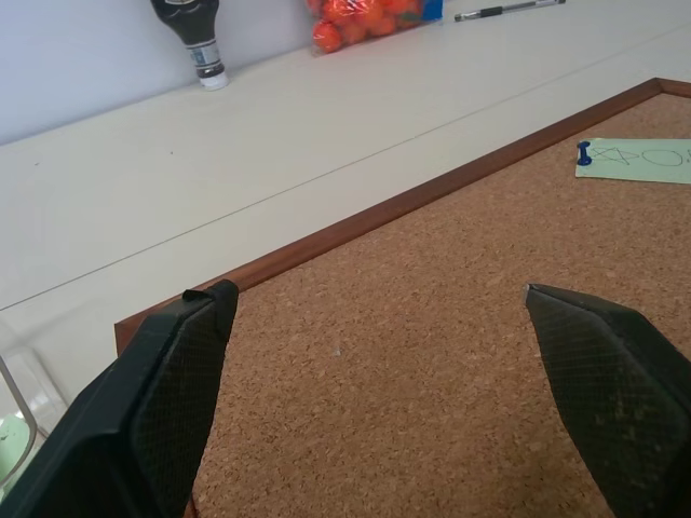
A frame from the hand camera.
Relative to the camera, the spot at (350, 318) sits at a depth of 0.19 meters.
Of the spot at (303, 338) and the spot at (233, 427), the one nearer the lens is the spot at (233, 427).
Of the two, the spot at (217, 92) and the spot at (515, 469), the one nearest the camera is the spot at (515, 469).
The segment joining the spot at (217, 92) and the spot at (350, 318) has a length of 0.46 meters.
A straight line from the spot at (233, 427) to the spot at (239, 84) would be 0.50 meters long.
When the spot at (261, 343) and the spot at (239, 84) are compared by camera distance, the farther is the spot at (239, 84).
